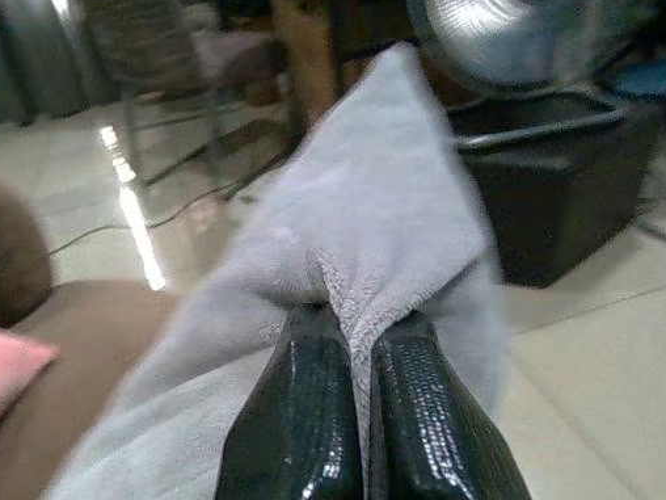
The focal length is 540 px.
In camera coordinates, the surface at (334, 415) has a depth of 6.4 cm.
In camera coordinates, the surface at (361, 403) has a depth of 7.7 cm.
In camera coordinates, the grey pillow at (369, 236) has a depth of 10.8 cm.
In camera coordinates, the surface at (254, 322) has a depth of 11.7 cm.
